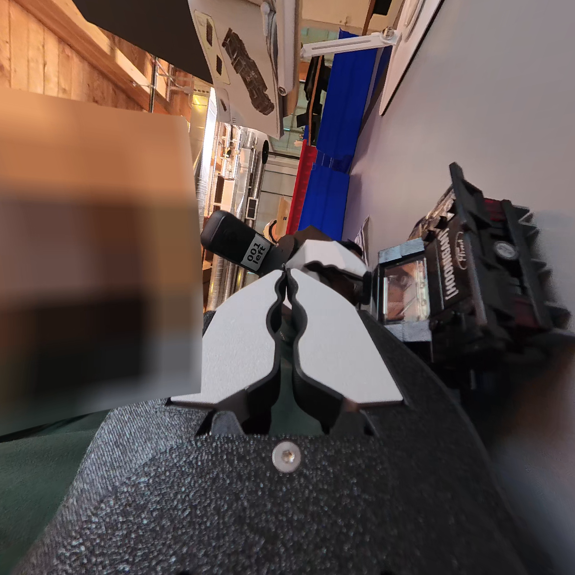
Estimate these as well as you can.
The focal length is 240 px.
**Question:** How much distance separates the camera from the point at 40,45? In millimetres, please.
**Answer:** Approx. 2190 mm

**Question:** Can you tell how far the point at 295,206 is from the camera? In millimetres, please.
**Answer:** Approx. 935 mm

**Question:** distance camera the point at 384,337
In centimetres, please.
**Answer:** Approx. 8.3 cm

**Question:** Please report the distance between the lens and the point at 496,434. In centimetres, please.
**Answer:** Approx. 8.2 cm

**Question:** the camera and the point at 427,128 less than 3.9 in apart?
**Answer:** Nope

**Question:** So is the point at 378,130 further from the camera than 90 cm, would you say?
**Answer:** Nope

